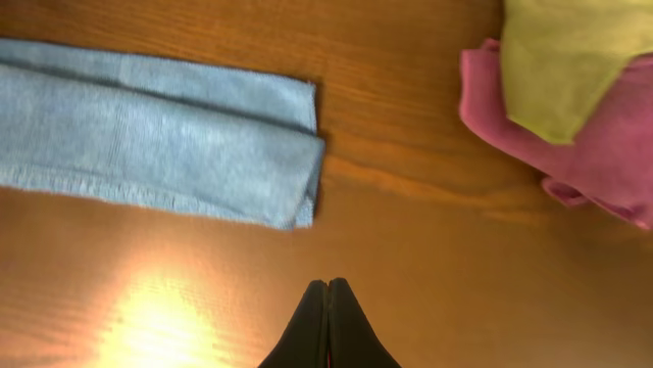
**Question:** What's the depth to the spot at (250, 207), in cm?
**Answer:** Maybe 28.5 centimetres.

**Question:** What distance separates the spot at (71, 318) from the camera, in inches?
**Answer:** 10.9 inches from the camera.

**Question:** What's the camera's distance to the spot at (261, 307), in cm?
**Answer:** 28.7 centimetres, roughly.

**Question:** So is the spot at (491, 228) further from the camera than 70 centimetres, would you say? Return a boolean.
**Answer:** false

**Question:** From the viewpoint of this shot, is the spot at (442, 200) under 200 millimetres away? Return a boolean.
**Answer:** false

